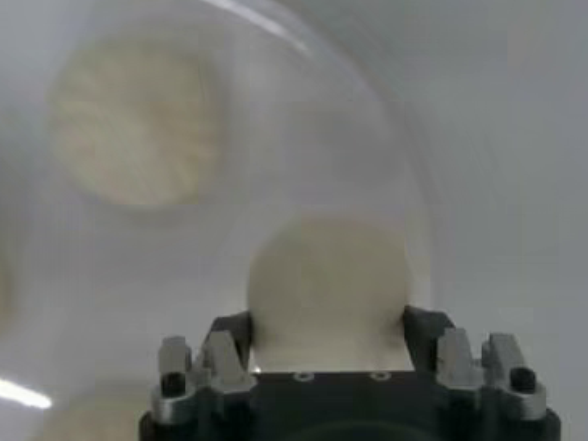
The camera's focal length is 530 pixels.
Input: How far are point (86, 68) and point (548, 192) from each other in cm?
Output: About 28.7 cm
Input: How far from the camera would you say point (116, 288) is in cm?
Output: About 27.2 cm
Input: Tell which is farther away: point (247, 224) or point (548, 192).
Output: Point (548, 192)
